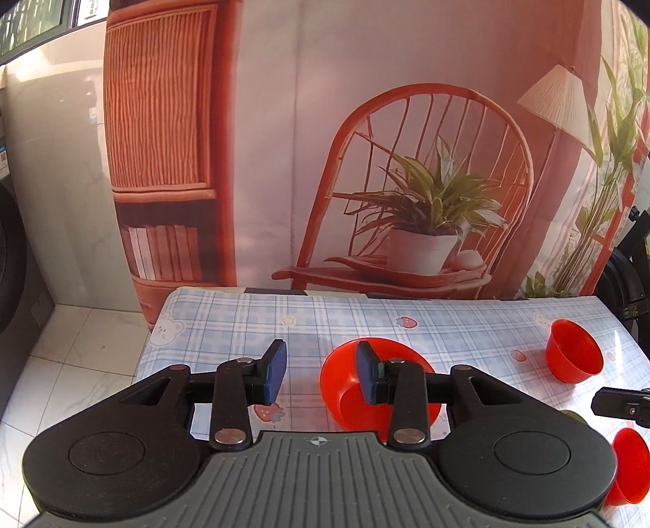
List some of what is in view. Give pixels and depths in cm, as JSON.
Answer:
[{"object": "large bowl", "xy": [346, 389], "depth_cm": 28.7}, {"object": "small bowl", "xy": [573, 351], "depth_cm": 33.9}]

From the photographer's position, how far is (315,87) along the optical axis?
0.329 metres

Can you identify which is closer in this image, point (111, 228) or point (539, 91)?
point (539, 91)

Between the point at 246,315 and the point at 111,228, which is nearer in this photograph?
the point at 246,315

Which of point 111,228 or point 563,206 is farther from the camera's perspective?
point 111,228

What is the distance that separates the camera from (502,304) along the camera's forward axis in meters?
0.461

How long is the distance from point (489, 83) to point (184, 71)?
416 mm

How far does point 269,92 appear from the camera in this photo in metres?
0.327

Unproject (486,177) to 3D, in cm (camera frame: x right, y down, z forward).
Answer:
(27.2, -15.8, 42.8)

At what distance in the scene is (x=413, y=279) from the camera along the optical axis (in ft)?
1.747

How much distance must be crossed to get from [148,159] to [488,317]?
55.1cm

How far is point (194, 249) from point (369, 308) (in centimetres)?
27.6

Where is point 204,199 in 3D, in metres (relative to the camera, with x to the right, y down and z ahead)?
(-0.161, -0.106, 0.402)

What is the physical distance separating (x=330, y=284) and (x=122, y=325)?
83.8 cm

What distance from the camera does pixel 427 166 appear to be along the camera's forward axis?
410 millimetres

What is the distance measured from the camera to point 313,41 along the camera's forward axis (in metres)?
0.290

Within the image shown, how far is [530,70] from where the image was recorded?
308 millimetres

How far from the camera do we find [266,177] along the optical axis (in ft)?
1.312
